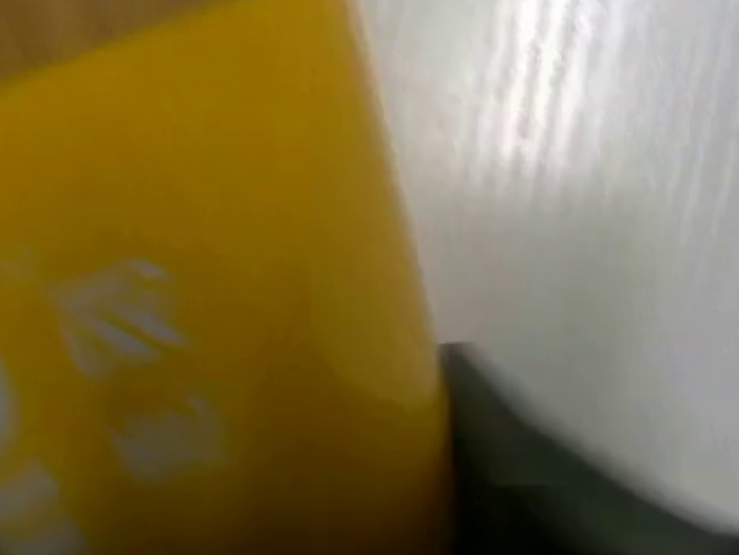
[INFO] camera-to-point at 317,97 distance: 3 inches
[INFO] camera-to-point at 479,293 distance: 6 inches
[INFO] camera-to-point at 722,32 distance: 6 inches
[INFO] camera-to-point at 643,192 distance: 6 inches
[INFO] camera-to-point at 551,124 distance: 6 inches
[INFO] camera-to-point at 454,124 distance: 6 inches
